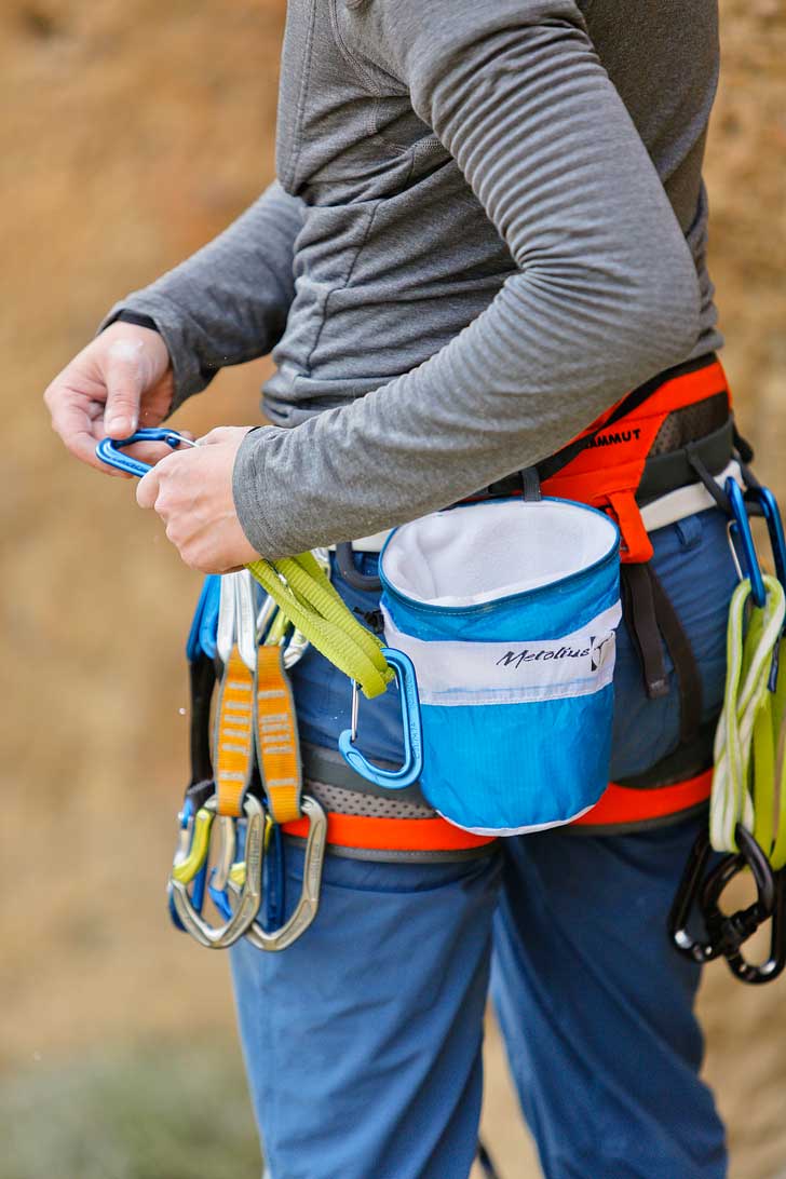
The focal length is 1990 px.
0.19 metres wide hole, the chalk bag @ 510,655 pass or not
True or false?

True.

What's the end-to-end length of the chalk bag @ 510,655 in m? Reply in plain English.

A ruler laid along the chalk bag @ 510,655 would read about 0.19 metres.

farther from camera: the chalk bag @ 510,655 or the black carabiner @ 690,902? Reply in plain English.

Of the chalk bag @ 510,655 and the black carabiner @ 690,902, the one sitting further away is the black carabiner.

